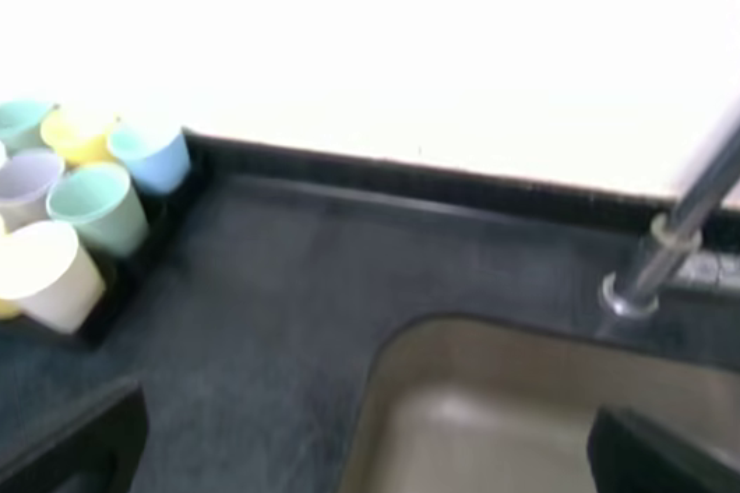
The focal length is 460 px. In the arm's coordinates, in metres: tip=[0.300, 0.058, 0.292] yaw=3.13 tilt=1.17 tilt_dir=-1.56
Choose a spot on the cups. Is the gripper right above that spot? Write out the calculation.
Cups: at (42, 266)
Spot straight below the gripper: below the image
Gap right in the image: about -0.288 m
Gap up in the image: about 0.190 m
Image right, in the arm's axes = (cos(yaw), sin(yaw)) = (cos(3.13), sin(3.13)) = (-1.000, 0.012)
Image up, in the arm's axes = (-sin(yaw), cos(yaw)) = (-0.012, -1.000)
Move = gap right * image right + gap up * image up = -0.288 * (-1.000, 0.012) + 0.190 * (-0.012, -1.000) = (0.286, -0.193) m
Target = tip + move = (0.300, 0.058) + (0.286, -0.193) = (0.586, -0.135) m
Distance to move = sqrt(0.286^2 + (-0.193)^2) = 0.345 m
Lined up (within 0.02 m)? 0.345 >= 0.02, so no
